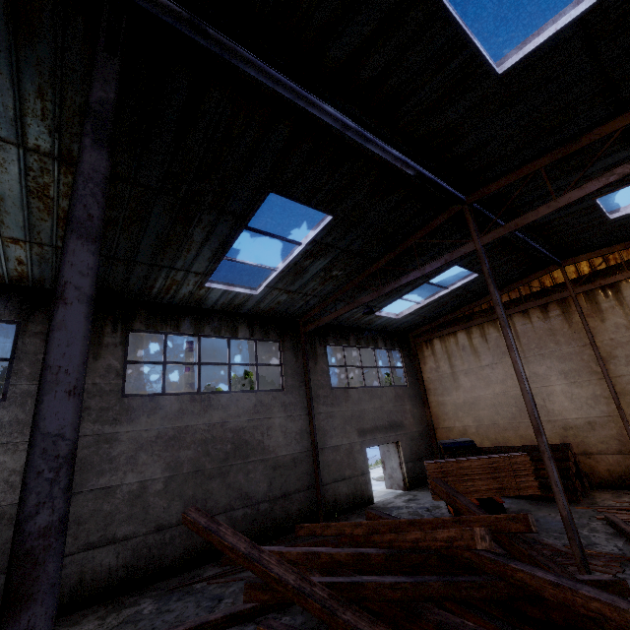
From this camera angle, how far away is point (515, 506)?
1088 cm

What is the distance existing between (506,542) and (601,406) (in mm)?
10427

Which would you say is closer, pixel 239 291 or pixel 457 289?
pixel 239 291

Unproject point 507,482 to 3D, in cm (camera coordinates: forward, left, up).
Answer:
(839, -513, -447)

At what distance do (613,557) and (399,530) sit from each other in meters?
4.88

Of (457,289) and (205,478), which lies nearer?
(205,478)

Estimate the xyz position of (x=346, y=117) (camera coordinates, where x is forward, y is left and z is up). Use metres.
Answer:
(5.86, -0.59, 3.67)

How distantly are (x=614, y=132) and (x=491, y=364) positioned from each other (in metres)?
11.1

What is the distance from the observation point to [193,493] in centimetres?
942

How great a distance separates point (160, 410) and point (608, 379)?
51.5 feet

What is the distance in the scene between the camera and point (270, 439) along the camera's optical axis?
37.5 feet

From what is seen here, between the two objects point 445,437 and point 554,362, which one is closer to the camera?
point 554,362

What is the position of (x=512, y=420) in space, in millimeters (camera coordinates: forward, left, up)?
(14203, -8899, -4771)

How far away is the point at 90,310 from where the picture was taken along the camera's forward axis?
7.84 ft

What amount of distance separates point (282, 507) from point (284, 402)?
355cm

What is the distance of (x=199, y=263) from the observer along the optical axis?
909 cm

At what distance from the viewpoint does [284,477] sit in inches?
445

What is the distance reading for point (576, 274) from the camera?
42.5 feet

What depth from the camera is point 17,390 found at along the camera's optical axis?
309 inches

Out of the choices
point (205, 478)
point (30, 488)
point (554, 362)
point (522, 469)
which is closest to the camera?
point (30, 488)

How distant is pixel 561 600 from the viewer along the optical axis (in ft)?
12.5

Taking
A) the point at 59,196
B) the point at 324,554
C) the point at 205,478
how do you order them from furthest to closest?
1. the point at 205,478
2. the point at 59,196
3. the point at 324,554

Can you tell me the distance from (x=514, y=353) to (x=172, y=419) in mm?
9546
